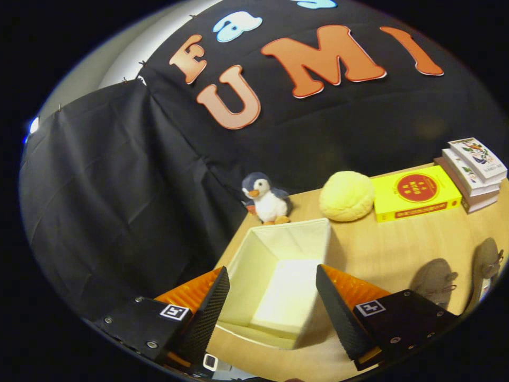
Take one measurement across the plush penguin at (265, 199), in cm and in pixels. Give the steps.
Physical size: about 12.5 cm
Endpoints: (254, 210), (279, 188)
Size in pixels = sqrt((279 - 254)^2 + (210 - 188)^2) = 33 px
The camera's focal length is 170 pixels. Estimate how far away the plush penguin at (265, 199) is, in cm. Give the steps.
Distance = focal length * physical size / size in pixels = 170 * 12.5 / 33 = 64.4 cm
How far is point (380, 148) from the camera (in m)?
0.533
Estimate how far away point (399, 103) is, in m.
0.380
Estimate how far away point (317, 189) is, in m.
0.763
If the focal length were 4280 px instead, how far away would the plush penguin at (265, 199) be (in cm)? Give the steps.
Distance = focal length * physical size / size in pixels = 4280 * 12.5 / 33 = 1621.2 cm
